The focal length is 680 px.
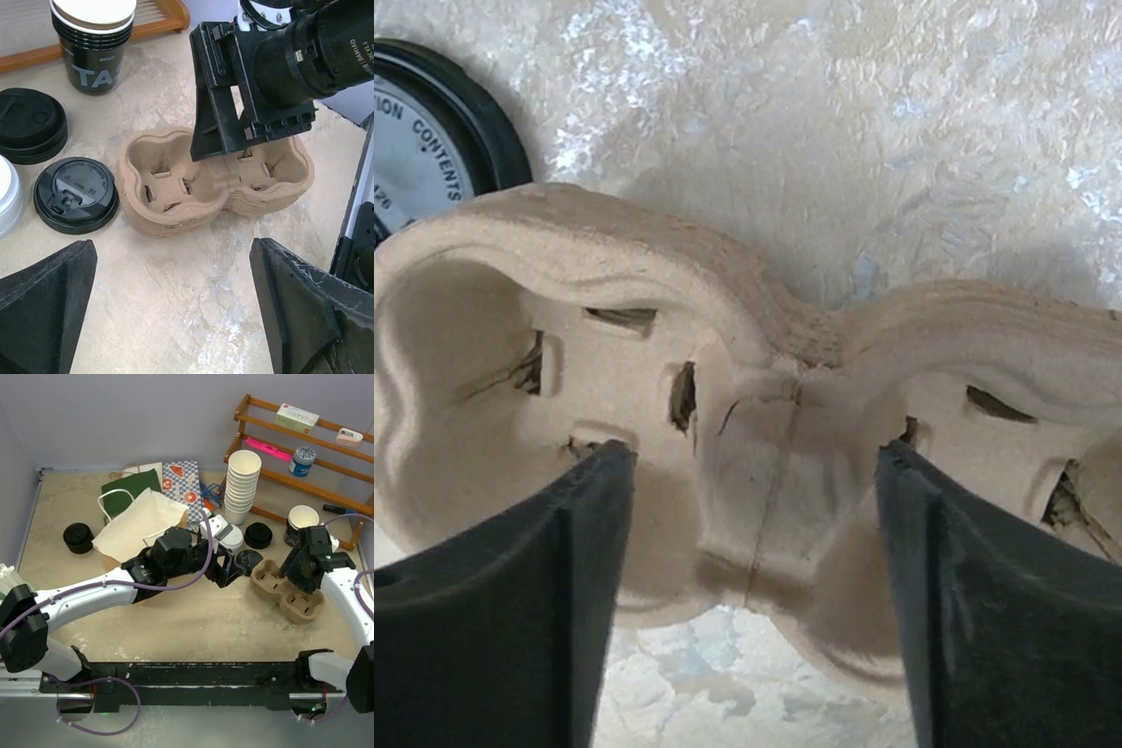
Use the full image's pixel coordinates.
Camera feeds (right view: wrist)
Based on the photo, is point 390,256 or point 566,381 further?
point 566,381

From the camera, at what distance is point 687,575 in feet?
0.560

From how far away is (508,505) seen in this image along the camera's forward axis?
199 millimetres

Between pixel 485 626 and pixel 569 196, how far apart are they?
4.67 inches

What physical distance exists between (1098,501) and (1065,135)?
0.336 feet

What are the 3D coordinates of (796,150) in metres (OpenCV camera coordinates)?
(0.015, -0.068, 0.206)

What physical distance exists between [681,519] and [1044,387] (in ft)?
0.339

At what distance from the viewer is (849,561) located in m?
0.173

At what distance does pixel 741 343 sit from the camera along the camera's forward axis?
5.59 inches

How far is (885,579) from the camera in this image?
181 millimetres

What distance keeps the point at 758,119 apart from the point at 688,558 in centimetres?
12.9

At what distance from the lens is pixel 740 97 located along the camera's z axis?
203mm

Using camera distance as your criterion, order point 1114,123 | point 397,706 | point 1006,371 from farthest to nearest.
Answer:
point 1114,123 > point 1006,371 > point 397,706

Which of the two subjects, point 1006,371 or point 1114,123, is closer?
point 1006,371

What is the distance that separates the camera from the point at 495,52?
0.688ft

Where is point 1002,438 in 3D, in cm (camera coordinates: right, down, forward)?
(7.0, 1.8, 18.3)

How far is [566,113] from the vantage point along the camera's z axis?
213 millimetres
